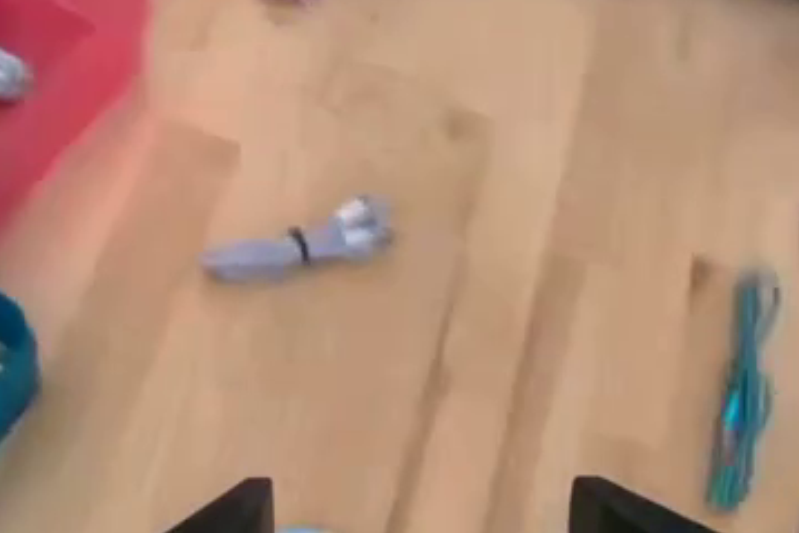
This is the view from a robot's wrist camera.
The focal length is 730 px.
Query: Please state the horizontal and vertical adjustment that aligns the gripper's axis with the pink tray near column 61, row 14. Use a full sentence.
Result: To center the pink tray near column 61, row 14 on the tool axis, the gripper moves 18.3 centimeters to the left and 11.1 centimeters up.
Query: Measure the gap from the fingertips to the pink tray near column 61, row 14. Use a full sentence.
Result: The distance separating the pink tray near column 61, row 14 from the fingertips is 43.1 centimeters.
